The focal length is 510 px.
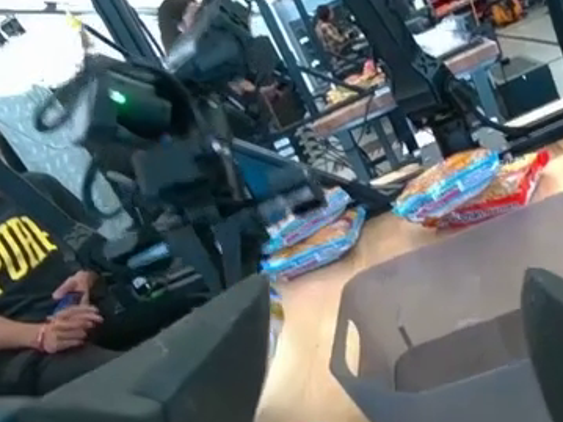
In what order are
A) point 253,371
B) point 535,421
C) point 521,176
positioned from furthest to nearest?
point 521,176
point 535,421
point 253,371

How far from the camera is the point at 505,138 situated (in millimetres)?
704

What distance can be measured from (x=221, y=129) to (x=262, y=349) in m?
0.33

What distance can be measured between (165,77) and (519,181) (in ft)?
1.25

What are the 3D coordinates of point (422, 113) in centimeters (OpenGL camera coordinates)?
(19.6, 13.5, -69.3)

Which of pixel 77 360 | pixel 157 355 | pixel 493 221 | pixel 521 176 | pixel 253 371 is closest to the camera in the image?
pixel 157 355

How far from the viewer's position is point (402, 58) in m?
0.65

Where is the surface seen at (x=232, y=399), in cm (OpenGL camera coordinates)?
(-0.7, -2.9, -8.1)

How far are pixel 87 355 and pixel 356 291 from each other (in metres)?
1.24

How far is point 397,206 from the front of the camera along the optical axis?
57.1 cm

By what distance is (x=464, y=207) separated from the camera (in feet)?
1.83

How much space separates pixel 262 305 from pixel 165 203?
1.042 feet

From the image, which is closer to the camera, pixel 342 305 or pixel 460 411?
pixel 460 411

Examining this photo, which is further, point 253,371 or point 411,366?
point 411,366

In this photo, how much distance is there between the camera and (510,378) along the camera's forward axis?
262 millimetres

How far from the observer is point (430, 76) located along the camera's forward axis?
65.7cm

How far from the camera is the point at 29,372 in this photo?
4.764 feet

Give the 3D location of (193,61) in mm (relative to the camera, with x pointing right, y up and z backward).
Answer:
(-73, 126, -447)

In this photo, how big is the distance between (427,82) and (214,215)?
39.2 centimetres

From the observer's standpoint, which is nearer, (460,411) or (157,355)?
(157,355)

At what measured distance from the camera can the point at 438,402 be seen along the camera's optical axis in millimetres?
277

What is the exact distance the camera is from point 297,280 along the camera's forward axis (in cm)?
68.8

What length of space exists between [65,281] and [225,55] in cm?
130.5
